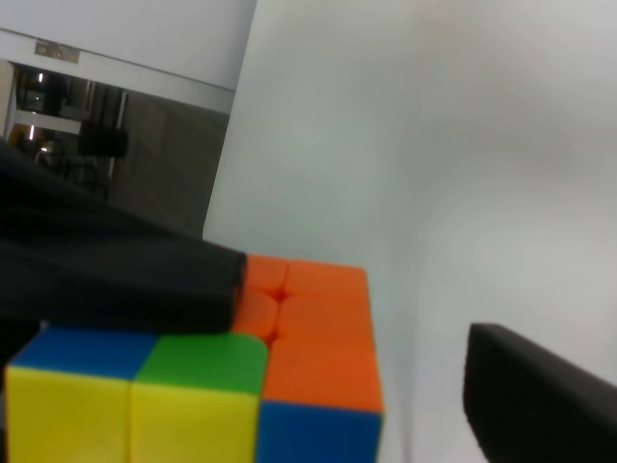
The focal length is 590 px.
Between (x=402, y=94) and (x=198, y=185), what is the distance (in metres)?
1.991

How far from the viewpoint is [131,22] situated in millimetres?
1037

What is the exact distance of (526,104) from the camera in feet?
0.961

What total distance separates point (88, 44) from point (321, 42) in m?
0.724

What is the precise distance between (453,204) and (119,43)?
2.960 feet

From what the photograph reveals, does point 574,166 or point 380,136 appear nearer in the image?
point 574,166

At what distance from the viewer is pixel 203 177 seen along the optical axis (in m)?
2.254

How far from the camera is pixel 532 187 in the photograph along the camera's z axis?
28.5 centimetres

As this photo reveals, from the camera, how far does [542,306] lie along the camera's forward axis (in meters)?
0.274

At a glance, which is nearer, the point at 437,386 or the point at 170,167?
the point at 437,386

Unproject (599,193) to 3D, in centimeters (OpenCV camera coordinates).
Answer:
(12.3, -2.2, 25.8)

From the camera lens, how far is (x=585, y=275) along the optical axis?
258mm

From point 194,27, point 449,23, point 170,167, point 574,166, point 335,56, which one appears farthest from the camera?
point 170,167

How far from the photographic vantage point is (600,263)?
25.4 cm

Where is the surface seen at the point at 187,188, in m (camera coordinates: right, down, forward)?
(-0.510, -0.223, 2.385)

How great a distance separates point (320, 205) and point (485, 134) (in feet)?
0.521

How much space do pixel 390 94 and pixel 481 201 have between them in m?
0.111

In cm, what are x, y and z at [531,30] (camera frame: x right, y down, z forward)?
(10.8, -10.6, 29.6)

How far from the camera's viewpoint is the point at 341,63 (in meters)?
0.439

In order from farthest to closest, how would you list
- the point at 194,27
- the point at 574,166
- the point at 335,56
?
1. the point at 194,27
2. the point at 335,56
3. the point at 574,166

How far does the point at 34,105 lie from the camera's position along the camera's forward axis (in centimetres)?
313.1

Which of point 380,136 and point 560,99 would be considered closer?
point 560,99

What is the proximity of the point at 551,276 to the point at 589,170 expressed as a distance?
5.0 cm
